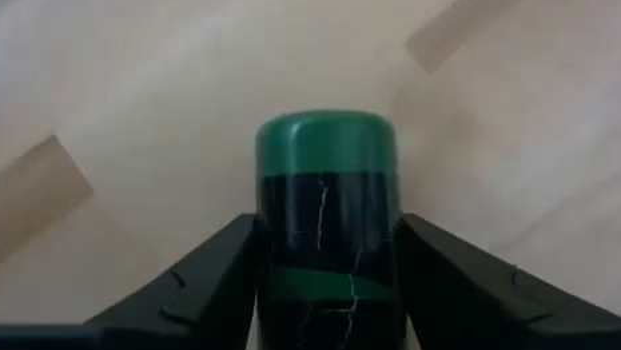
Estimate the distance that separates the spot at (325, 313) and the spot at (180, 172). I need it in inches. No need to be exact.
Straight line: 2 inches.
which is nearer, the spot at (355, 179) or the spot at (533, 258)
the spot at (355, 179)
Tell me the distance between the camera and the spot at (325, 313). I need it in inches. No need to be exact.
Around 3 inches.
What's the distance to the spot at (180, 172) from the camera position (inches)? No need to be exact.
Somewhere near 5 inches.
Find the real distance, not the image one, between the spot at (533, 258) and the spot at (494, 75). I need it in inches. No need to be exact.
I get 2 inches.
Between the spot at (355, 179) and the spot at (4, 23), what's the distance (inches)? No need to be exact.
My estimate is 5 inches.
